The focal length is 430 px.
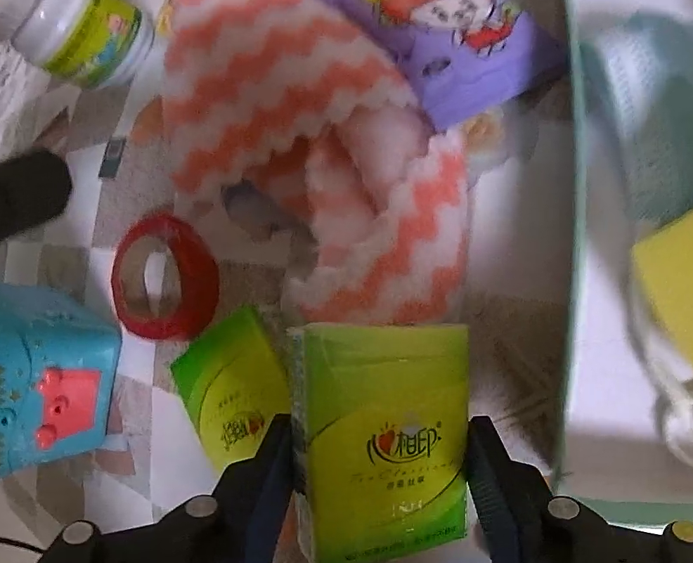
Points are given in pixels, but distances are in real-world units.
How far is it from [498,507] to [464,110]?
0.110 m

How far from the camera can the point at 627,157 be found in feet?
0.341

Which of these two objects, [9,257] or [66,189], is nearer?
[66,189]

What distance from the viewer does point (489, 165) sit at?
13.5 cm

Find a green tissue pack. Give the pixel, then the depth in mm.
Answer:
(383, 434), 97 mm

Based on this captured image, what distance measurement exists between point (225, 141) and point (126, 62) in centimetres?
14.7

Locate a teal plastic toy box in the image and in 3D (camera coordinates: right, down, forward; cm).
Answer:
[24,378], at (-13.2, 3.6, 13.7)

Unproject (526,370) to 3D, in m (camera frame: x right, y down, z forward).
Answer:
(0.056, 0.028, 0.125)

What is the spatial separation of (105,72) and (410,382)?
23.4 cm

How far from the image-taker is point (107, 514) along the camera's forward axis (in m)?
0.196

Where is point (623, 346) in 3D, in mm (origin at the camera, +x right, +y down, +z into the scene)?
(84, 19, 111)

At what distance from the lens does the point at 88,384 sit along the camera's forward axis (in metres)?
0.175

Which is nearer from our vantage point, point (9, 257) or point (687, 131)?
point (687, 131)

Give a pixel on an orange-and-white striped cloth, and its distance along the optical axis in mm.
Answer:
(299,125), 119 mm

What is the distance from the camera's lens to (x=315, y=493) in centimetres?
9.1

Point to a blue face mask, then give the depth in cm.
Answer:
[671,97], 8.7 cm

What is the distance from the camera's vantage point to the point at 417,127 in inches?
4.71

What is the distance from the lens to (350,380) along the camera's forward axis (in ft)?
0.317

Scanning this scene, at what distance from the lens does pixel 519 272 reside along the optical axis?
12.8 cm

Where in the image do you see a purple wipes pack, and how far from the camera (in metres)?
(439, 27), 0.119 metres
